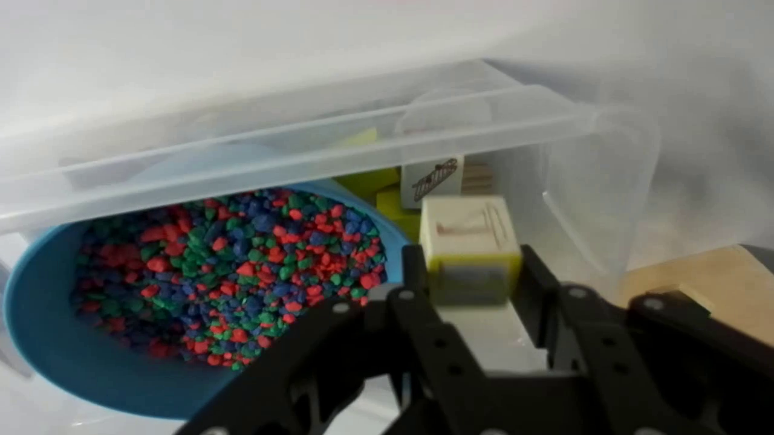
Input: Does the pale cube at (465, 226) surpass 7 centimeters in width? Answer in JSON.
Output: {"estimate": false}
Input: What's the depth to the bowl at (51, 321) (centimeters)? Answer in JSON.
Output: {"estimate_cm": 19.1}
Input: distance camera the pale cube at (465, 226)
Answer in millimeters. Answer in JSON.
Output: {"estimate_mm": 160}
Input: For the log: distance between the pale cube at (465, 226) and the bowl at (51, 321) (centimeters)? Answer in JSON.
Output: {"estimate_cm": 18.0}
